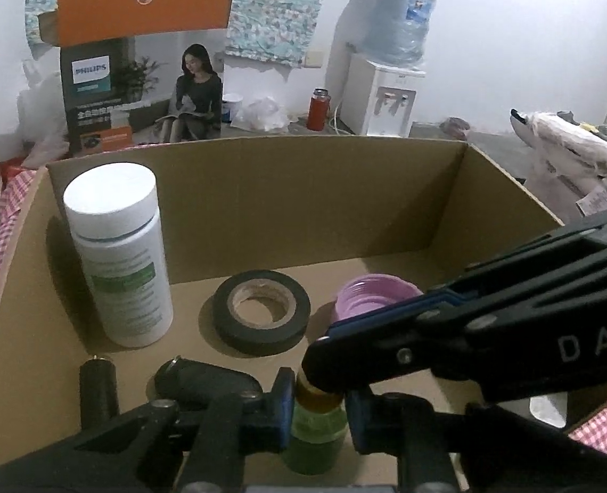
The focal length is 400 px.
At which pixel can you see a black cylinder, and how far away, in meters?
(99, 389), 0.183 meters

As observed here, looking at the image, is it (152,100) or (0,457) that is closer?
(0,457)

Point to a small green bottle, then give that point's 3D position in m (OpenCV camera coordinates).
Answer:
(316, 435), at (0.005, 0.074, 0.145)

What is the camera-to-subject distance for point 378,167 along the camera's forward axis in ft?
0.910

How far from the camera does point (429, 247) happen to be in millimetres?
345

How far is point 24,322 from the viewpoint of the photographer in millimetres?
133

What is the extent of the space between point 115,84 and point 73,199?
849mm

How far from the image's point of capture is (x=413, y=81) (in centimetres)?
151.2

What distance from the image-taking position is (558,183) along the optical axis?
610 millimetres

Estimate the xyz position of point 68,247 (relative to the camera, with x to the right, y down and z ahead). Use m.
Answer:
(-0.140, -0.002, 0.208)

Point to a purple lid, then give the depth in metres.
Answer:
(372,296), 0.275 metres

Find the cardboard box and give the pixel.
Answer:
[263,198]

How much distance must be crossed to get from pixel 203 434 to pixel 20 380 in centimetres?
9.4

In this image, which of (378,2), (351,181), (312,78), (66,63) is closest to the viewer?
(351,181)

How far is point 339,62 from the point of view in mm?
1607

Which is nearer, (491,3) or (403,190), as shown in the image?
(403,190)

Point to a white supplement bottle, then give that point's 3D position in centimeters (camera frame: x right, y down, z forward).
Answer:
(119,254), at (-9.2, 0.2, 18.4)

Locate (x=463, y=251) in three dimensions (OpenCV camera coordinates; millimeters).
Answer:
(130, 2, 306)

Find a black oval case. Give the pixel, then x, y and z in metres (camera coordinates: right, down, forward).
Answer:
[204,381], at (-0.054, 0.073, 0.203)

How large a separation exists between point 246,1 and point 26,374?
62.95 inches

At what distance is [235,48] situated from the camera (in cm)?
145.9

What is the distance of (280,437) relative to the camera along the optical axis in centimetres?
9.7

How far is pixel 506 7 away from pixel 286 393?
2135 millimetres
